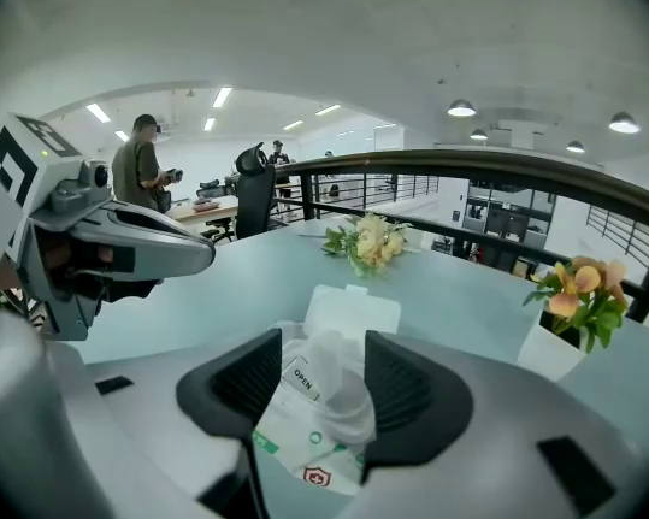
depth margin the spot at 310,218 over the spot at 406,290 - 714 millimetres.
nearest pick (the spot at 477,233, the crumpled white wipe at 332,364) - The crumpled white wipe at 332,364.
nearer to lens (the spot at 365,99 / the spot at 352,171) - The spot at 352,171.
the spot at 310,218–the crumpled white wipe at 332,364 distance - 932 millimetres.
estimated depth of the spot at 288,300 - 293 millimetres.
the spot at 384,99 → the spot at 352,171 length - 3617 millimetres.
the spot at 384,99 depth estimate - 2697 millimetres.
real distance the spot at 365,99 to the spot at 477,233 - 3526 millimetres.
